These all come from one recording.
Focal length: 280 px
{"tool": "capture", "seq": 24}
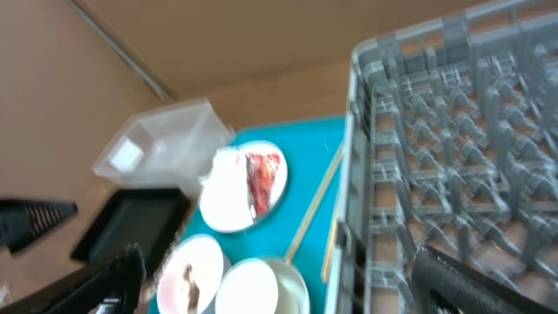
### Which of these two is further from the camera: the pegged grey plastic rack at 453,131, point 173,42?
point 173,42

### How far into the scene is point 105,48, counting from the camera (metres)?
0.960 m

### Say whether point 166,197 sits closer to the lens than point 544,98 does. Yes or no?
no

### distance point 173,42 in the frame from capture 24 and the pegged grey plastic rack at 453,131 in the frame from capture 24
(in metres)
0.760 m

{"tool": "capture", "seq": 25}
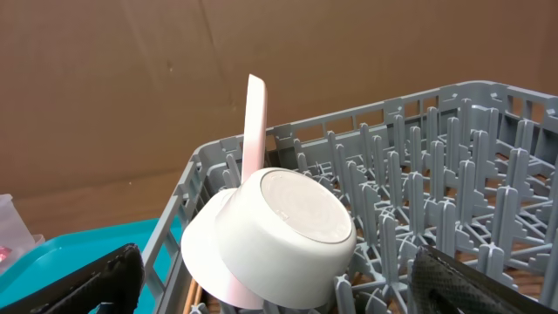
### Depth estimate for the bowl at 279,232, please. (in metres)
0.188 m

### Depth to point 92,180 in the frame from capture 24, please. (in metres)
0.926 m

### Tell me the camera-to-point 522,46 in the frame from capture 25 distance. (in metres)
0.506 m

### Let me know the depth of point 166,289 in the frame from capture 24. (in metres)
0.433 m

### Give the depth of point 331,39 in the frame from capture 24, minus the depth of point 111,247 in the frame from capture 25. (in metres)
0.193 m

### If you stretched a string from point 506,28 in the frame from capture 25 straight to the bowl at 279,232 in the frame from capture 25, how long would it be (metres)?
0.578 m

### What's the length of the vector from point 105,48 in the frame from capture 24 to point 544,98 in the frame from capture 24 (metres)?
1.143 m

